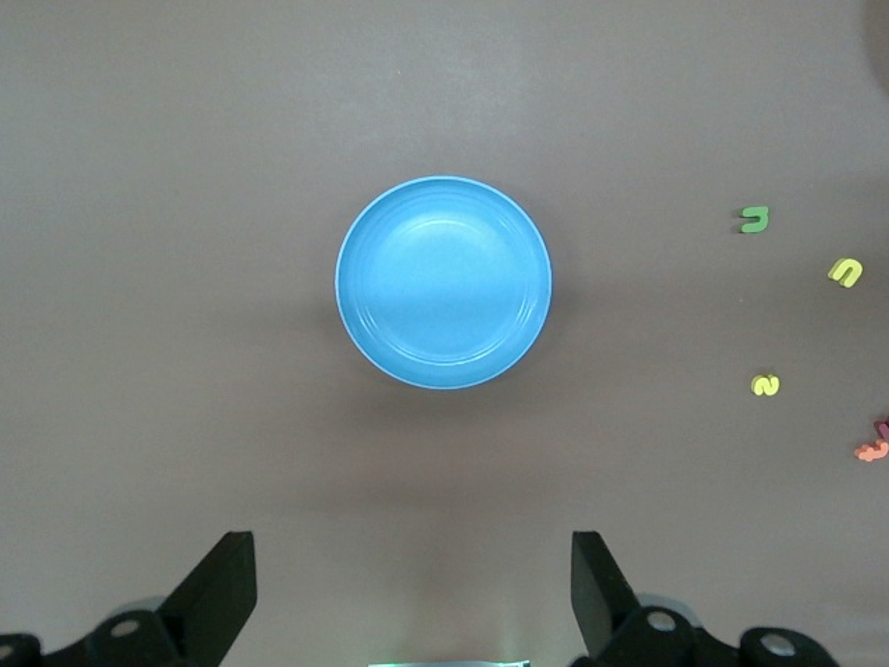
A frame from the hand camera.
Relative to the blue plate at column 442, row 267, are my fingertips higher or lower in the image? lower
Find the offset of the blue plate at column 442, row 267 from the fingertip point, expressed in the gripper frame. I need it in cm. 0.4 right, 9.9 up, 35.1 forward
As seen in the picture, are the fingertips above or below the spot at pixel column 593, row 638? above
